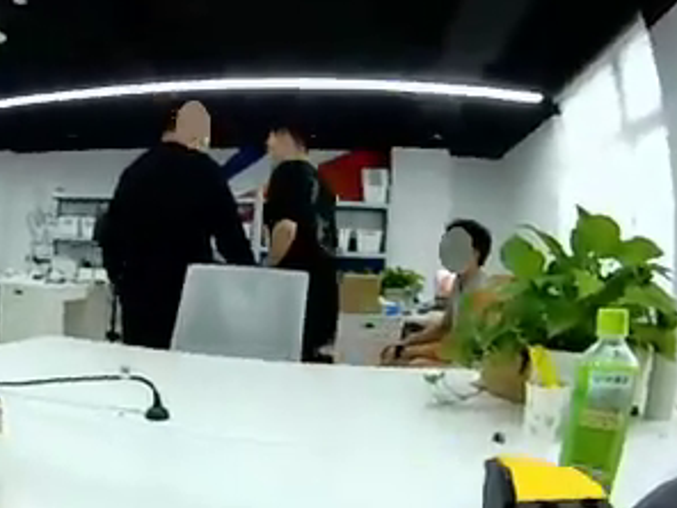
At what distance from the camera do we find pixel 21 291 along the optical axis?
3.11m

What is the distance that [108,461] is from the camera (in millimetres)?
469

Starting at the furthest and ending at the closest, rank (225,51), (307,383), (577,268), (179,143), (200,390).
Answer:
(225,51) > (179,143) > (307,383) > (200,390) > (577,268)

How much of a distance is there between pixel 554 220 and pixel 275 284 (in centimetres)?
337.2

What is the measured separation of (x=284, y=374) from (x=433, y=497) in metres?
0.67

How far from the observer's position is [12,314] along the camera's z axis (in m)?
3.06

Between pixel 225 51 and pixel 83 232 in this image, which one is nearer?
pixel 225 51

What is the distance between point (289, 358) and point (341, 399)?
0.73 metres

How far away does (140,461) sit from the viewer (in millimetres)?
492

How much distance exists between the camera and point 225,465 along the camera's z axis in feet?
1.70

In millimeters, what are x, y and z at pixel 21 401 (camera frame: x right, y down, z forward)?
(-474, 236, 600)

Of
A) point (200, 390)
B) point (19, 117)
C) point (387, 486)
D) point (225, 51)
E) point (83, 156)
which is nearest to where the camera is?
point (387, 486)

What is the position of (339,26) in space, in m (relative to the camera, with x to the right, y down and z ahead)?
(0.074, -1.642, 3.248)

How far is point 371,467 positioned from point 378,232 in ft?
16.05

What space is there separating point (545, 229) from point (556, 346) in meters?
4.01

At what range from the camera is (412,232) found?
214.28 inches

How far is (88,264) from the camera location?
4.81 m

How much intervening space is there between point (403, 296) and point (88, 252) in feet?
11.61

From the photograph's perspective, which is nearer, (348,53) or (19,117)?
(348,53)

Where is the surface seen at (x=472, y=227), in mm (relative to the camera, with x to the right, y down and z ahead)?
(671, -126, 2339)

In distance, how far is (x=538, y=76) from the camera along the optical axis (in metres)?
3.79

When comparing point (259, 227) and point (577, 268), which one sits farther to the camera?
point (259, 227)

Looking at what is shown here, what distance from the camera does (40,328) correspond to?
3166 mm
